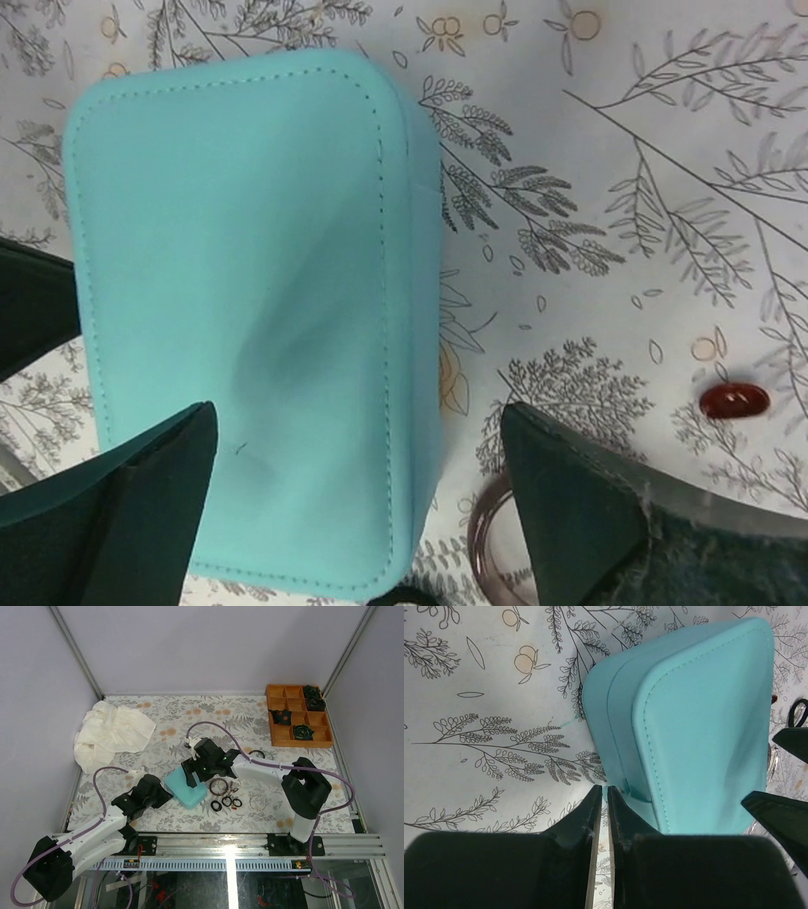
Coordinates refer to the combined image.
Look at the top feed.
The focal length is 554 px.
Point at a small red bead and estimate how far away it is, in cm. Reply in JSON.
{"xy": [732, 403], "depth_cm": 17.3}
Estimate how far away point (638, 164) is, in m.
0.169
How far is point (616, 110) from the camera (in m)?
0.167
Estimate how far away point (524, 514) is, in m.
0.130
